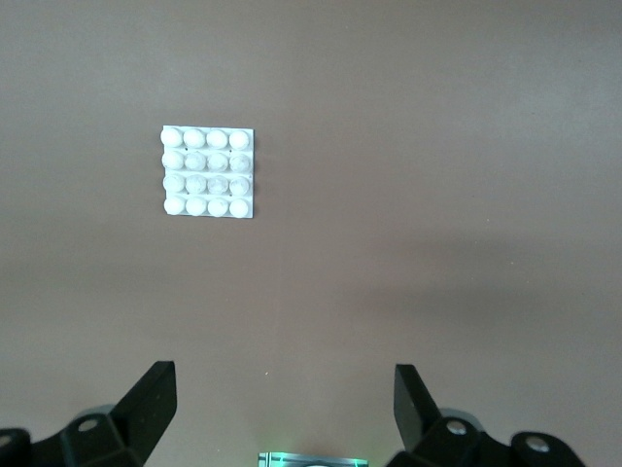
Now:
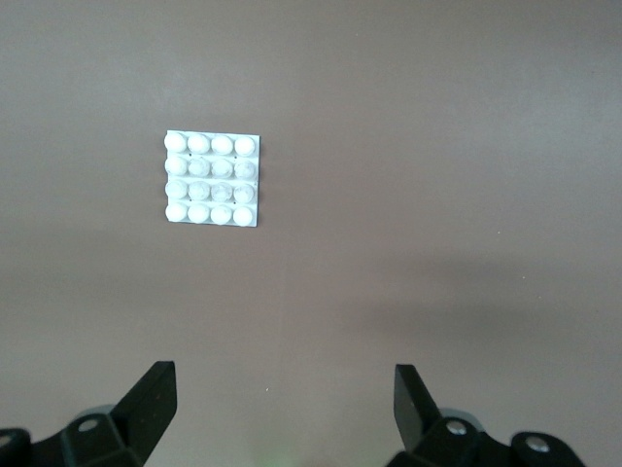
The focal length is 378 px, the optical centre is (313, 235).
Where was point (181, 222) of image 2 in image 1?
[179, 215]
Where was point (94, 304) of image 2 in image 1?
[99, 294]
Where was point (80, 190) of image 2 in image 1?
[80, 185]
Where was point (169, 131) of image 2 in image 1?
[165, 127]
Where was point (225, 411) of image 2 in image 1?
[227, 394]
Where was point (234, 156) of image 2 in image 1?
[229, 149]
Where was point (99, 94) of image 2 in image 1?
[95, 91]
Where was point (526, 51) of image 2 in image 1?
[514, 40]
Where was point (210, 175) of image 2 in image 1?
[206, 169]
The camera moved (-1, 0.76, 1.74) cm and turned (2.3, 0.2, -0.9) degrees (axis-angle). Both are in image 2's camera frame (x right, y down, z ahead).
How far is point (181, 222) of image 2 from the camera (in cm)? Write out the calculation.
In image 1: (179, 215)
Lens distortion: small
Corrected for the turn = (179, 215) rotated by (-2.3, -0.2, 0.9) degrees = (178, 228)
Disparity in y = 228 - 222 = 6 px, too small to triangulate
Depth: about 54.8 cm
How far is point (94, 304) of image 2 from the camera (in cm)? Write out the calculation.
In image 1: (99, 294)
Lens distortion: small
Corrected for the turn = (99, 294) rotated by (-2.3, -0.2, 0.9) degrees = (95, 306)
Disparity in y = 306 - 304 = 2 px, too small to triangulate
Depth: about 57.5 cm
